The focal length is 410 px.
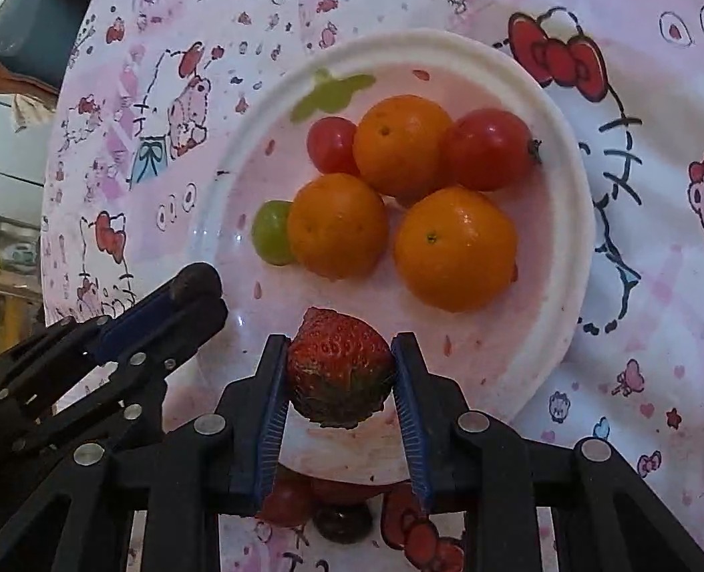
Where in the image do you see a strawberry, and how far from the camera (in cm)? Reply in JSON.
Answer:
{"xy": [338, 366], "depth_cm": 10.3}

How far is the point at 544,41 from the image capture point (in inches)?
5.06

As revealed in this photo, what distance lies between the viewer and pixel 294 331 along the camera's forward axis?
0.660 ft

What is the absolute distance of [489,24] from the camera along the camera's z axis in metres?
0.142

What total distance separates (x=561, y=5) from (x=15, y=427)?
0.901 ft

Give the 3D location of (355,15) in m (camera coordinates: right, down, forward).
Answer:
(0.002, -0.145, 0.188)

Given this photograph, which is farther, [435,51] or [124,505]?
[435,51]

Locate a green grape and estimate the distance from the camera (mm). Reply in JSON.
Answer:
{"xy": [269, 228], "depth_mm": 189}

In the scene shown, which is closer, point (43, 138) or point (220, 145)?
point (220, 145)

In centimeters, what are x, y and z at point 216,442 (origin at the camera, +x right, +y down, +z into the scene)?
(-2.6, 3.1, 7.4)

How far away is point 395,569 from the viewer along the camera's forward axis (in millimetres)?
151

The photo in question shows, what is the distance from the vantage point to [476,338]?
0.494 ft

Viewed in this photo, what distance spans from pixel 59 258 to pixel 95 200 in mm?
90

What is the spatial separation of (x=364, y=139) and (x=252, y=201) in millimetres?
92

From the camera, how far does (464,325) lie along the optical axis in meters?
0.156

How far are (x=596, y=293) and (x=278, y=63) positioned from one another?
0.686 feet

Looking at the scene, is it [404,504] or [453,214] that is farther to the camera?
[404,504]

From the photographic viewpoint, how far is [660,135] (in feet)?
0.361

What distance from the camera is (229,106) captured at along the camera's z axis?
0.233 meters
